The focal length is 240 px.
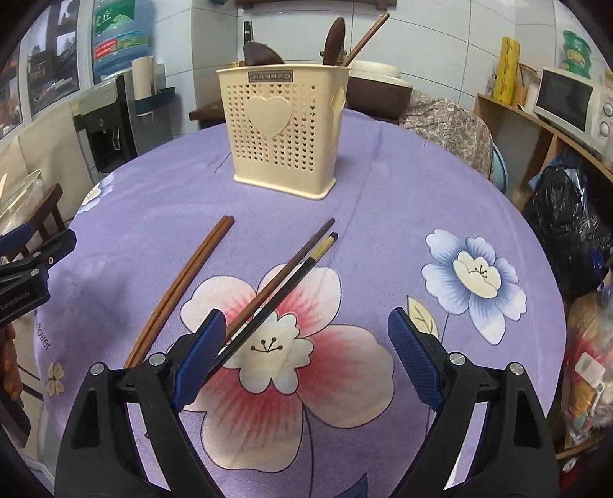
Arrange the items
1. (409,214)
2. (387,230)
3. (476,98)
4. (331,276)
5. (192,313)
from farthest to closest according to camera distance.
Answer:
(476,98) > (409,214) > (387,230) > (331,276) > (192,313)

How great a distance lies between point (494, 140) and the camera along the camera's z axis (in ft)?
2.943

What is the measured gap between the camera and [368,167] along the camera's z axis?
0.342 metres

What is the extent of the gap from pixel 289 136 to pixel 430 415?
0.281 meters

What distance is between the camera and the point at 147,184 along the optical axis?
305mm

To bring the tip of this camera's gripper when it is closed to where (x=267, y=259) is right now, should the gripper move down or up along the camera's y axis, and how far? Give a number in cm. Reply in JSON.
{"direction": "up", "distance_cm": 2.6}

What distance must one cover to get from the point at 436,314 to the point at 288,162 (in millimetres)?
217

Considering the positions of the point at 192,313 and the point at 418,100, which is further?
the point at 418,100

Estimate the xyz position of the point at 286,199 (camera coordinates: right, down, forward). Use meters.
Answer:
(-0.024, -0.056, 0.274)

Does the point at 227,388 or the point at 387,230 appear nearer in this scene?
the point at 227,388

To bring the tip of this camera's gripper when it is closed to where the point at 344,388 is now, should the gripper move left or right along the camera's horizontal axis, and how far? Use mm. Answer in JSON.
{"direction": "right", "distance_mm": 23}

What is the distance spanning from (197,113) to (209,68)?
27.0 centimetres

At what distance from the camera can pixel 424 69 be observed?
2.617 ft

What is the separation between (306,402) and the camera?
0.124 m

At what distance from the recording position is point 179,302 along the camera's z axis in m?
0.170

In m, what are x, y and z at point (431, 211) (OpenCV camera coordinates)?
(0.159, -0.045, 0.269)

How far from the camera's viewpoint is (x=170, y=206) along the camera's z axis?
10.30 inches

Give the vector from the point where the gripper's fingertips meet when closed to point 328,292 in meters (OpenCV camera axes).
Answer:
(0.016, 0.000, 0.055)

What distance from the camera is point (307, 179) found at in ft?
0.861

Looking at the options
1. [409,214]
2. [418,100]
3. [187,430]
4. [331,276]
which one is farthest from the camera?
[418,100]

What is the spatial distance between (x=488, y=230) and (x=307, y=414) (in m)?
0.304

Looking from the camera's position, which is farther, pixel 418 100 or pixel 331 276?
pixel 418 100

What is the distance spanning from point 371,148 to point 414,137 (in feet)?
0.556

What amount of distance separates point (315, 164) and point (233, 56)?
1148mm

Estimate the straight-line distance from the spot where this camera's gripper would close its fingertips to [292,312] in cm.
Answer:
4.5

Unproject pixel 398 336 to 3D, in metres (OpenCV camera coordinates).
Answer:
(0.044, 0.043, 0.101)

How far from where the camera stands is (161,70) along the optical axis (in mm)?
640
